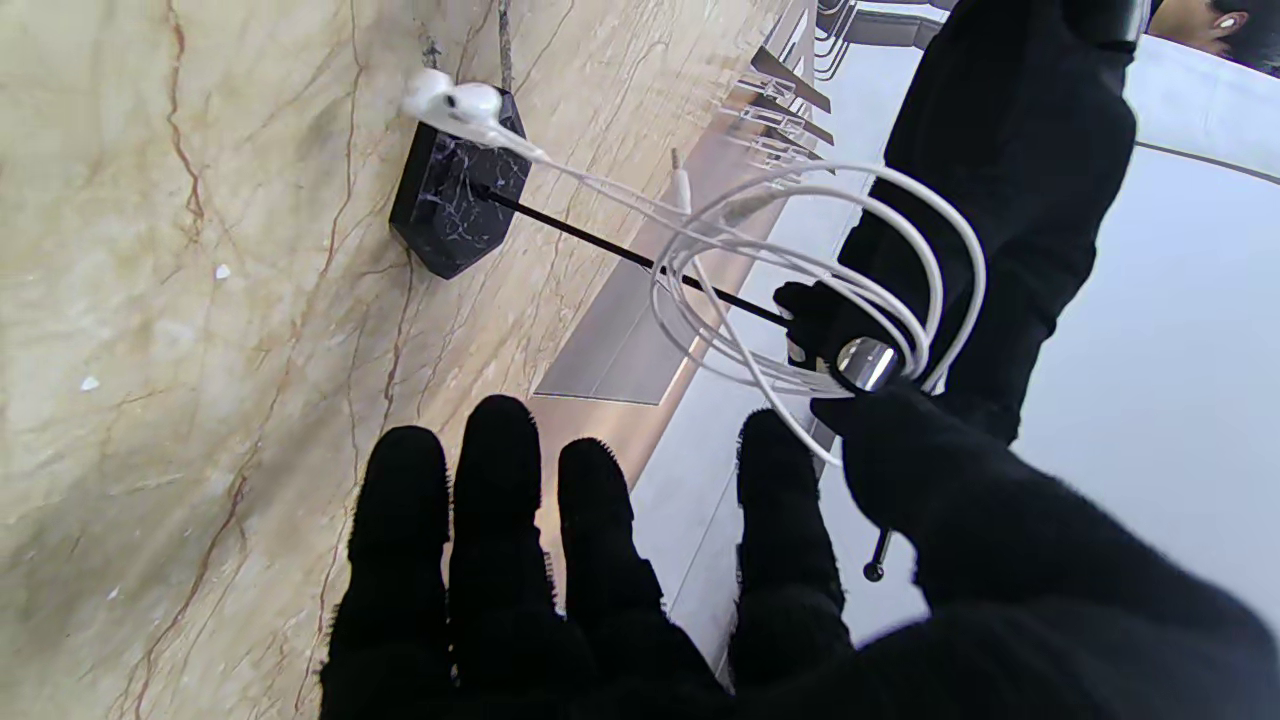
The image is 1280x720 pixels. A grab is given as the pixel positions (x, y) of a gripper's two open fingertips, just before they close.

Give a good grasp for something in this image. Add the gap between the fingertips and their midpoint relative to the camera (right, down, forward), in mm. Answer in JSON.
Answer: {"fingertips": [[443, 155], [471, 49]], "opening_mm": 40, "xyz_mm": [-70, -98, 208]}

